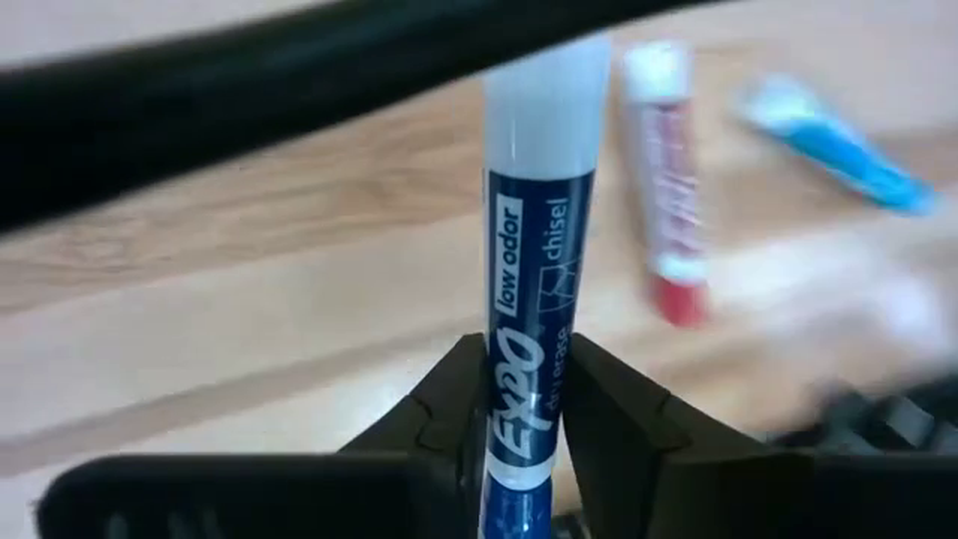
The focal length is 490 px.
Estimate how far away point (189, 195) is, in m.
0.144
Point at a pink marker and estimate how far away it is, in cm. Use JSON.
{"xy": [656, 65], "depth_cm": 15.8}
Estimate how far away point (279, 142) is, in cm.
14.4
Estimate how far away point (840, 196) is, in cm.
23.4
